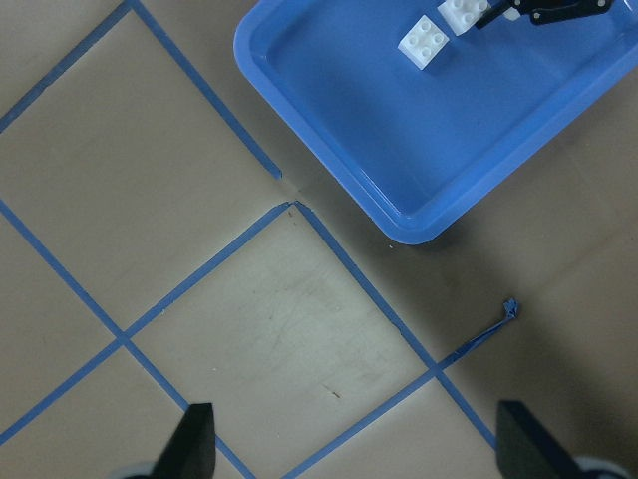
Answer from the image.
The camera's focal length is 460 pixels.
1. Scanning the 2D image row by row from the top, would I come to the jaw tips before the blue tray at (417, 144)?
No.
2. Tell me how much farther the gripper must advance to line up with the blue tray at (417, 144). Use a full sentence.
Along where the gripper points, the separation between its tips and the blue tray is 30.8 cm.
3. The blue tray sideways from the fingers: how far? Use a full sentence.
To be in line with the blue tray, the fingertips should slide 8.2 cm right.
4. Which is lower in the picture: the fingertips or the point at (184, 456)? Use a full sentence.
In the picture, the point at (184, 456) appears lower than the fingertips.
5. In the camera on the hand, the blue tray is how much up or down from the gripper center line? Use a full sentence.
To bring the jaws onto the blue tray vertically in the wrist view, the gripper should travel 12.1 cm up.
